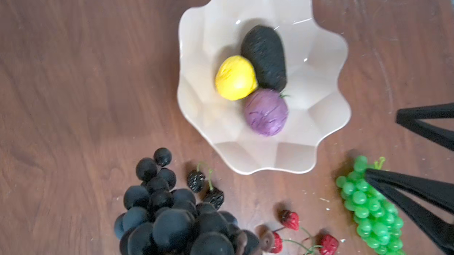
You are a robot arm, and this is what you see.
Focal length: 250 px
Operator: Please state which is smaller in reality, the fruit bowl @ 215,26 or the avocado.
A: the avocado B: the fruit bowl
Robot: A
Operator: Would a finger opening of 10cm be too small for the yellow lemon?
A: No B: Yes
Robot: A
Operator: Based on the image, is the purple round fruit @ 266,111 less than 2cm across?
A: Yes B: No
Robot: B
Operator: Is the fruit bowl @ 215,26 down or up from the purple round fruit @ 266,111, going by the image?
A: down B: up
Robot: B
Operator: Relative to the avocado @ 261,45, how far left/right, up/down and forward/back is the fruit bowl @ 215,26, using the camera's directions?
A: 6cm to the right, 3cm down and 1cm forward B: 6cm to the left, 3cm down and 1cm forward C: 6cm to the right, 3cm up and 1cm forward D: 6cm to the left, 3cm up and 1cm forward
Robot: D
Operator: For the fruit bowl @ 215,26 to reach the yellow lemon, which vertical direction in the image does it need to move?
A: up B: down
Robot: B
